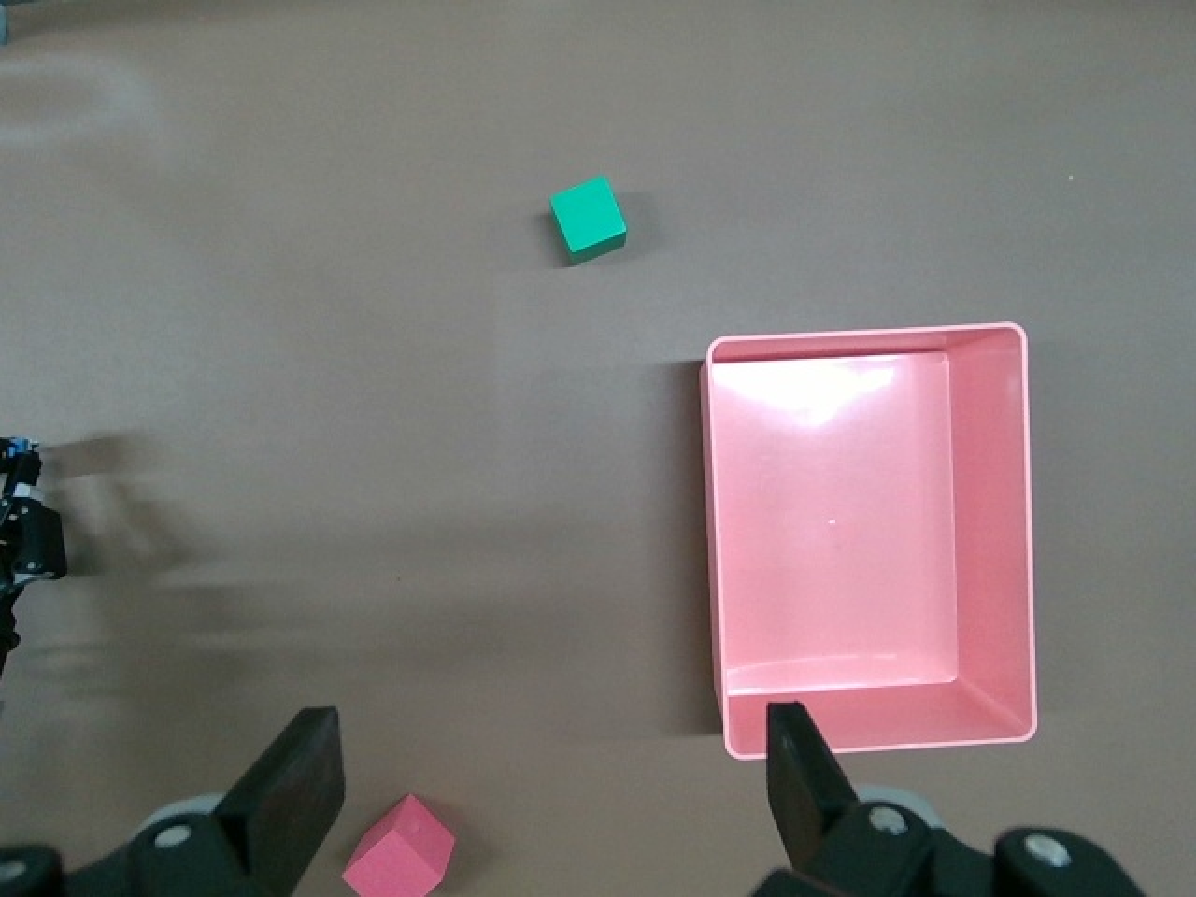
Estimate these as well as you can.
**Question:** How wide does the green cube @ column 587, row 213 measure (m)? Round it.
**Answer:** 0.05 m.

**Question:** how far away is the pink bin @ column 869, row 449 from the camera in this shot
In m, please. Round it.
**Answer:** 0.64 m.

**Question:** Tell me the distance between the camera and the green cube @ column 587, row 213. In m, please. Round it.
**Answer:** 0.59 m.

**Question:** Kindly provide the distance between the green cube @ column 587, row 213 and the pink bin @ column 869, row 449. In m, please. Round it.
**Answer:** 0.32 m.

